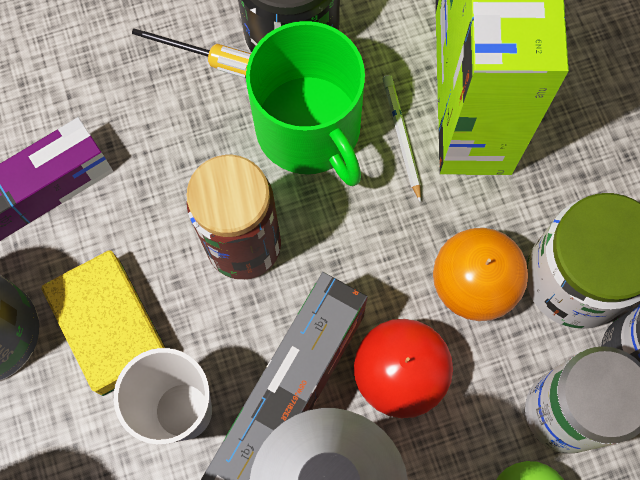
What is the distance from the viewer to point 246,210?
674mm

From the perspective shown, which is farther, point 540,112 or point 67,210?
point 67,210

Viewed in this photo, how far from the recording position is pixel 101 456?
0.76m

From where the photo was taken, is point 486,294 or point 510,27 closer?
point 510,27

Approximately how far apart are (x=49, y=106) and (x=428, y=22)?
34.4 cm

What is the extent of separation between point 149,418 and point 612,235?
14.71 inches

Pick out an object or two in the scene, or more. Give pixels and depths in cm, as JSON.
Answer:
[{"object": "jar", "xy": [234, 216], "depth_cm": 67.2}, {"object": "can", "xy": [586, 401], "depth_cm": 65.3}]

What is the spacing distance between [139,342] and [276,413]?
0.14m

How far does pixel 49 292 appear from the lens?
0.77 metres

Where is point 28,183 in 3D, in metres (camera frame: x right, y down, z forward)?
(-0.234, -0.045, 0.776)

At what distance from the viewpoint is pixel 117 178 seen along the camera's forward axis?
82.8cm

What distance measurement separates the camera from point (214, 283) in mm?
802

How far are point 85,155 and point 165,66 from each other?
0.409 feet

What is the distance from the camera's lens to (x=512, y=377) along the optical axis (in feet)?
2.56

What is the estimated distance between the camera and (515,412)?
771mm

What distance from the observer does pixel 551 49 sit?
2.080 feet

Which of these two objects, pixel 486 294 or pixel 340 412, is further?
pixel 486 294

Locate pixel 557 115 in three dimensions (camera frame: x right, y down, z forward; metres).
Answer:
(0.207, -0.108, 0.841)
